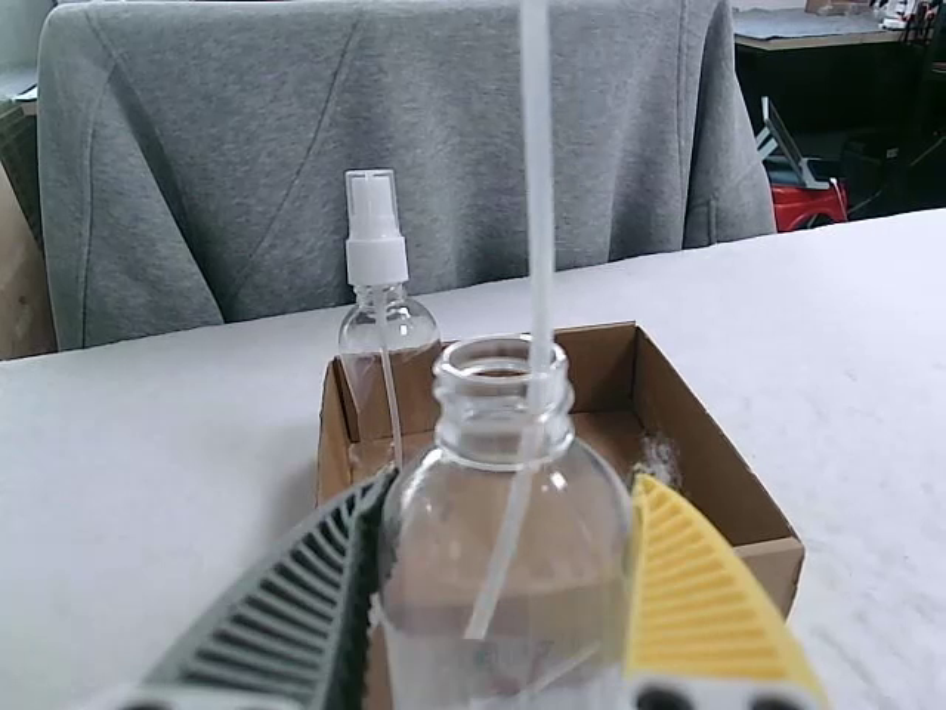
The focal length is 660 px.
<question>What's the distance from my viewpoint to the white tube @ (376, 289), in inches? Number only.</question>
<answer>11</answer>
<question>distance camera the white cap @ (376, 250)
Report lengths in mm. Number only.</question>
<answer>261</answer>
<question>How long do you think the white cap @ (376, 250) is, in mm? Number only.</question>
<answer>44</answer>
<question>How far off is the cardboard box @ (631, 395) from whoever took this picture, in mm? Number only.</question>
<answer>384</answer>
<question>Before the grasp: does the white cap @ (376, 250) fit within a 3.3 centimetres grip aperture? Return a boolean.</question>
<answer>True</answer>
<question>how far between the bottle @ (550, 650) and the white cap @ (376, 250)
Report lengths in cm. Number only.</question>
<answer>19</answer>
